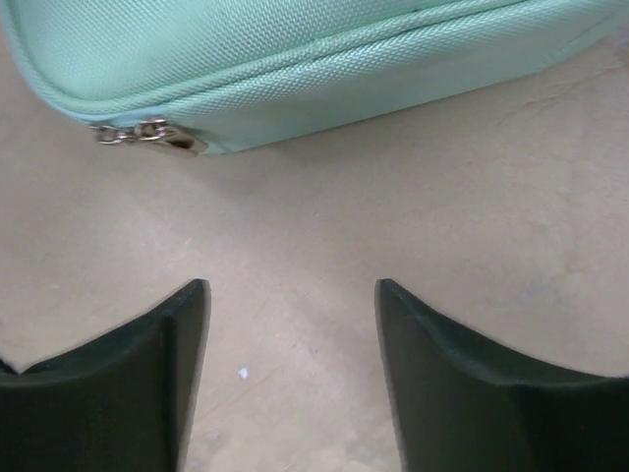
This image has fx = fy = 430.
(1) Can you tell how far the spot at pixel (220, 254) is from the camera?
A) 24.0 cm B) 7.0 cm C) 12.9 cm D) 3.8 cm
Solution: A
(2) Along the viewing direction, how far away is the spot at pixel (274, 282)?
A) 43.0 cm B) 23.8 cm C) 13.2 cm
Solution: B
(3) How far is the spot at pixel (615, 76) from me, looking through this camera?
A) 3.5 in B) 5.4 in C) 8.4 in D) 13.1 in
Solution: C
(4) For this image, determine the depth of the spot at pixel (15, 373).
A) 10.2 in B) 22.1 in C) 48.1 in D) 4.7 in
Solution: A
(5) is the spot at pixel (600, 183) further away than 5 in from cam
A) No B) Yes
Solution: B
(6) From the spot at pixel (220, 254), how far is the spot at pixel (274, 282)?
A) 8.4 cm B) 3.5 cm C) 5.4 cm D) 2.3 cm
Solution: B
